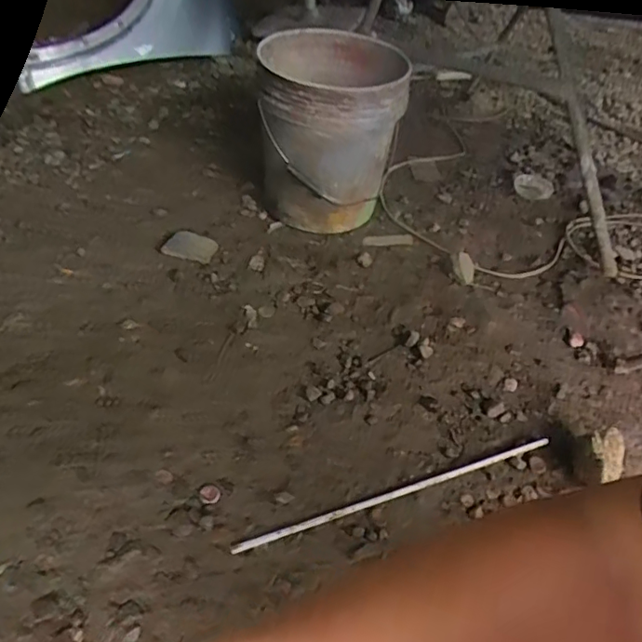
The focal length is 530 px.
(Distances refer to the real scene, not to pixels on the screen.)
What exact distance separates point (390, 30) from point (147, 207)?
4.227 ft

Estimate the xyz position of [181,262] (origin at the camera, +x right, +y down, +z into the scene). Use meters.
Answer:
(-0.267, -0.112, 1.020)

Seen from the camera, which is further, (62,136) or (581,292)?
(62,136)

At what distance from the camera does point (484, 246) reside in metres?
1.164

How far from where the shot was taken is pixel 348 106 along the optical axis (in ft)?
3.009

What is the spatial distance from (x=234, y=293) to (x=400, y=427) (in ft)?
1.303

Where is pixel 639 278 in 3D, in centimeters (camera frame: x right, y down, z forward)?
(68.2, -9.1, 113.7)

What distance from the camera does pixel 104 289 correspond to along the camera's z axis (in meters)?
0.959

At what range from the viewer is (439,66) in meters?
1.627

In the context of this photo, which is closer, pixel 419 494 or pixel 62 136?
pixel 419 494

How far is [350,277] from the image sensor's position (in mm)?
1038

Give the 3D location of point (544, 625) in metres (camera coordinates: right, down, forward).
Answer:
(0.110, 0.150, 0.261)

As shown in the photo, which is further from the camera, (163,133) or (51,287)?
(163,133)

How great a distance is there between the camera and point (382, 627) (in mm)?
274

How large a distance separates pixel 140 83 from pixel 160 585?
1370 millimetres

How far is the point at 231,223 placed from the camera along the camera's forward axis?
1.126m

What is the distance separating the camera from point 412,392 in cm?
85.9

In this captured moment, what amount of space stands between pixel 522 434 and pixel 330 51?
2.789 feet

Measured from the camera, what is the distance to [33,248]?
102.0 centimetres

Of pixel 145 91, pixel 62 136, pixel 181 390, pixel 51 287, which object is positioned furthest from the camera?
pixel 145 91

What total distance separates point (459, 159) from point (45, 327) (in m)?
1.061

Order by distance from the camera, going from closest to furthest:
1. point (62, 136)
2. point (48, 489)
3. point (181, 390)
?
point (48, 489)
point (181, 390)
point (62, 136)

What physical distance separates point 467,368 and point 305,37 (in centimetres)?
73.9
